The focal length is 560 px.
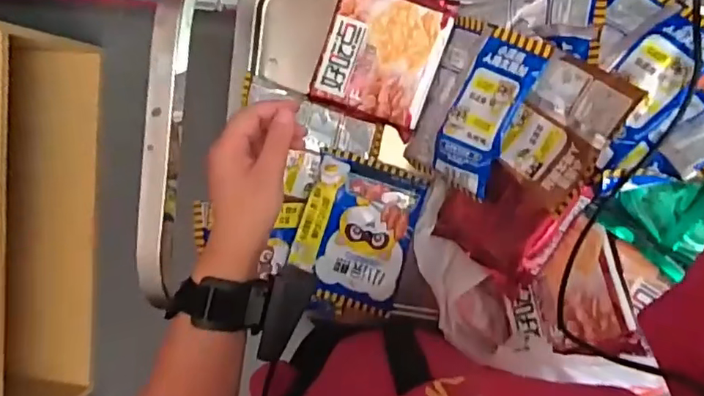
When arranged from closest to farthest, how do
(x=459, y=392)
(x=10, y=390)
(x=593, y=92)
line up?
(x=459, y=392)
(x=593, y=92)
(x=10, y=390)

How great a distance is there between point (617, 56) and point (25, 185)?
1.14 meters

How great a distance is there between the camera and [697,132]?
0.47 metres

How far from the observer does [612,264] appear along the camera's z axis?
1.650ft

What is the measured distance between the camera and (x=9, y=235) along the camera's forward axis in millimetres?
1132

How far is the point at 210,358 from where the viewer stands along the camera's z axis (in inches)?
16.23

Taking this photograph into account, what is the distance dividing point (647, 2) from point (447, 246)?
0.30 metres

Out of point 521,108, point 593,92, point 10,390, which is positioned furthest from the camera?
point 10,390

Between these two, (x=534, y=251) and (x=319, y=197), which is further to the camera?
(x=319, y=197)

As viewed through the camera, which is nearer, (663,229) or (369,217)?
(663,229)

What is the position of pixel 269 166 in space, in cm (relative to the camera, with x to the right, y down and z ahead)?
(-6.0, -2.3, 40.9)

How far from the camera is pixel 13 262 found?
45.46 inches

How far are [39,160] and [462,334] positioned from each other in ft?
3.36

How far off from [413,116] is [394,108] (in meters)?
0.02

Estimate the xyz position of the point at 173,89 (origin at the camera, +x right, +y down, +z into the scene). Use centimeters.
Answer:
(-16.3, -9.9, 51.1)

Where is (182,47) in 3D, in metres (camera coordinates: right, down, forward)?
(-0.156, -0.138, 0.513)

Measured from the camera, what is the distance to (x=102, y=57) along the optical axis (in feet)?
4.29

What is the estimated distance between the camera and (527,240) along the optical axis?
0.54m

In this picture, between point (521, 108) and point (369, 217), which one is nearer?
point (521, 108)

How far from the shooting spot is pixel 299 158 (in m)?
0.61

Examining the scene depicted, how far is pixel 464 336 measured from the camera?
586 mm

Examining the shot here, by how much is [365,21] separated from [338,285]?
0.942ft

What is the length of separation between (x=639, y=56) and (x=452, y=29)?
17.8 centimetres
